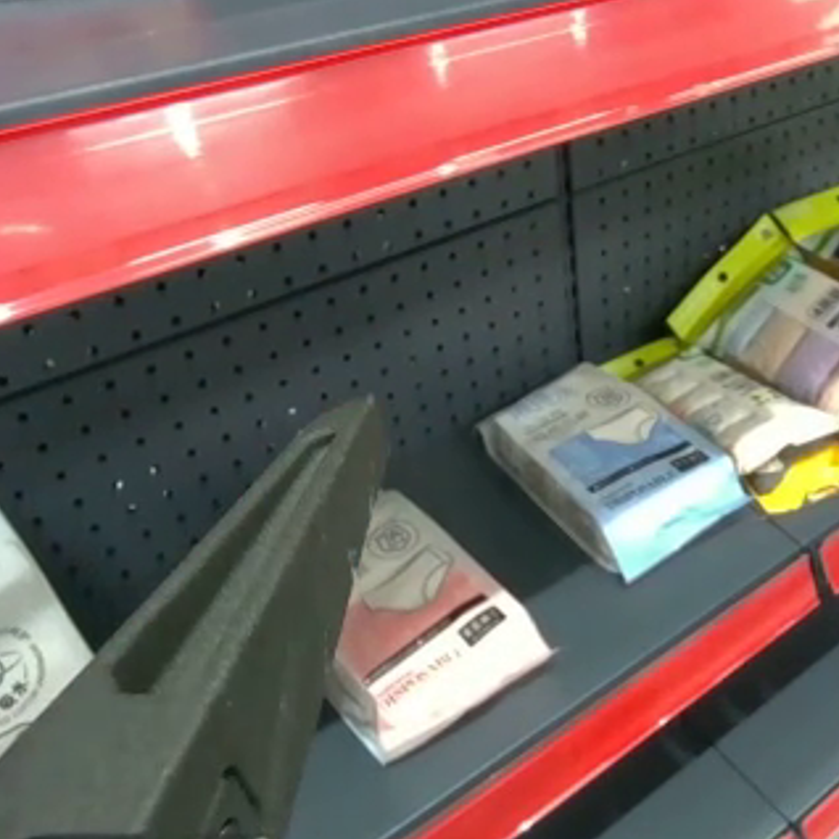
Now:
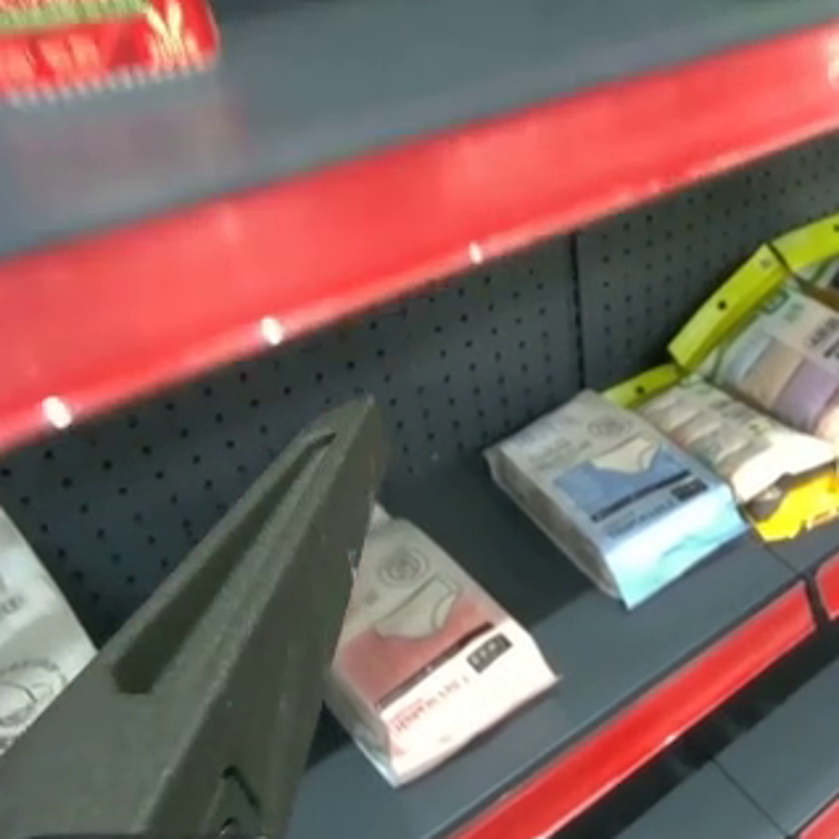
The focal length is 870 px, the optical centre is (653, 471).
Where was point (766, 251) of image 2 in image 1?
[767, 222]
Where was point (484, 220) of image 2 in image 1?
[463, 133]
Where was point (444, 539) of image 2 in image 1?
[435, 511]
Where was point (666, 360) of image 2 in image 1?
[665, 333]
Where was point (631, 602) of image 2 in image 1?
[630, 576]
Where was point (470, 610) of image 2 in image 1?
[463, 582]
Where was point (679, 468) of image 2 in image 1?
[679, 439]
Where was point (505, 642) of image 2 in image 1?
[498, 614]
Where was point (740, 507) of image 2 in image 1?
[741, 479]
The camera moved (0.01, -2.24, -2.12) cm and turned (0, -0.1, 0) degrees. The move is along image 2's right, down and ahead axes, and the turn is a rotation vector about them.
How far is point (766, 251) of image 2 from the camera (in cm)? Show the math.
Same point in image 1: (767, 222)
Lens distortion: small
Corrected for the turn = (767, 222) rotated by (0, 0.1, 0) degrees = (769, 222)
Disparity in y = 222 - 251 = -29 px
Pixels from centre = 222 - 471 = -249 px
Depth = (focal length × move down - pixels from centre × move ahead) / disparity = (870 × (-2.24) - (-249) × (-2.12)) / (-29) = (-1948.8 - 527.88) / (-29) = -2476.68 / (-29) = 85.4 cm
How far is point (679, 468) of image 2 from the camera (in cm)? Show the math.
Same point in image 1: (679, 439)
Lens distortion: small
Corrected for the turn = (679, 439) rotated by (0, 0.1, 0) degrees = (681, 439)
Disparity in y = 439 - 468 = -29 px
Pixels from centre = 439 - 471 = -32 px
Depth = (focal length × move down - pixels from centre × move ahead) / disparity = (870 × (-2.24) - (-32) × (-2.12)) / (-29) = (-1948.8 - 67.84) / (-29) = -2016.64 / (-29) = 69.5 cm
